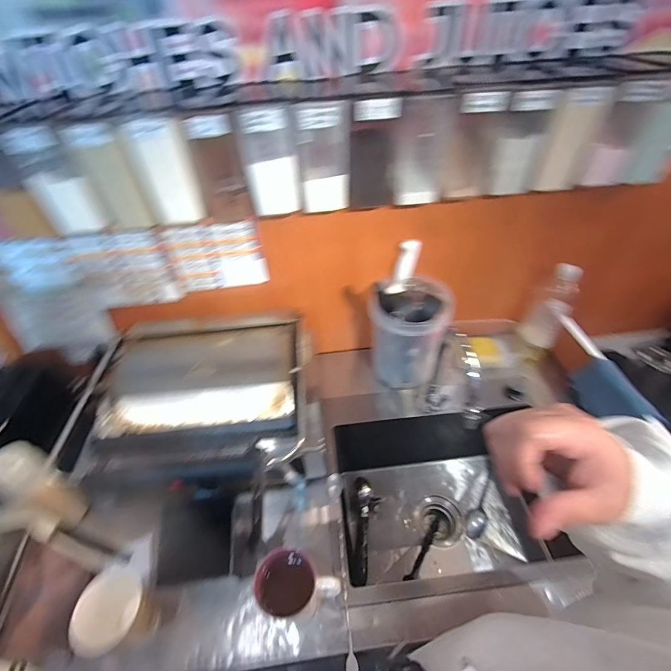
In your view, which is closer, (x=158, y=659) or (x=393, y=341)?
(x=158, y=659)

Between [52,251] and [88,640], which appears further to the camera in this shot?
[52,251]

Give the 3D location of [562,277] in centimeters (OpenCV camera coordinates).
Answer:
(49.1, -12.7, 78.3)

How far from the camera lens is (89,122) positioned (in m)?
0.52

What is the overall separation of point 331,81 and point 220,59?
7.29 inches

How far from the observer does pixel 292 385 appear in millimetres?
655

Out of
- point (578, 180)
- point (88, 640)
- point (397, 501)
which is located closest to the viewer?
point (88, 640)

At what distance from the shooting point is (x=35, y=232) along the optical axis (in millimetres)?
642

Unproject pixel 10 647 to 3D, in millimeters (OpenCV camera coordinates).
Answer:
(-407, 390, 453)

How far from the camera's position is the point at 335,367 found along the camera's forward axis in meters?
0.99

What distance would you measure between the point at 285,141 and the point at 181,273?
35.2cm

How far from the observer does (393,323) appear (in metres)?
0.72

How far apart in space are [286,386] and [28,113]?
25.00 inches

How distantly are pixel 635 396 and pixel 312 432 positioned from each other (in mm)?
628

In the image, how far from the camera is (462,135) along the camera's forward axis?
23.93 inches

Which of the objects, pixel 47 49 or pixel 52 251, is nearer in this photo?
pixel 47 49

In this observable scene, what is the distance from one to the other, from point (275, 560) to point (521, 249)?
0.78 metres

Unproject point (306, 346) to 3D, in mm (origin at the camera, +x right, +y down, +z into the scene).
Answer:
(-63, 23, 773)

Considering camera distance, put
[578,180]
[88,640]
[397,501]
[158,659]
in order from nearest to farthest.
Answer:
[88,640] < [158,659] < [578,180] < [397,501]

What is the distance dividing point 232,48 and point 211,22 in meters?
0.04

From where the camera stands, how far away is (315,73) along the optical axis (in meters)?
0.62

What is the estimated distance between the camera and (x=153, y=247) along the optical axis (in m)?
0.71

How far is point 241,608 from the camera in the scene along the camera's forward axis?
57.8 centimetres
